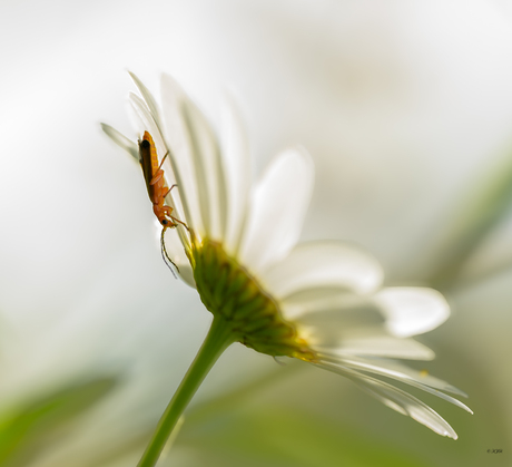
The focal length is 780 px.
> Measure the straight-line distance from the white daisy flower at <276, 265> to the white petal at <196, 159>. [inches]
0.5 inches.
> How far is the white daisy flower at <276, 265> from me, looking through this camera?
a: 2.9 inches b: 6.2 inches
a
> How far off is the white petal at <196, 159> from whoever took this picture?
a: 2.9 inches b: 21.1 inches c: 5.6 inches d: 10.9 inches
a
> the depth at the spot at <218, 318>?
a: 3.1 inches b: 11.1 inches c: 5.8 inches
a
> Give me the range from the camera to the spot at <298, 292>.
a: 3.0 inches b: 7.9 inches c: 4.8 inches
a
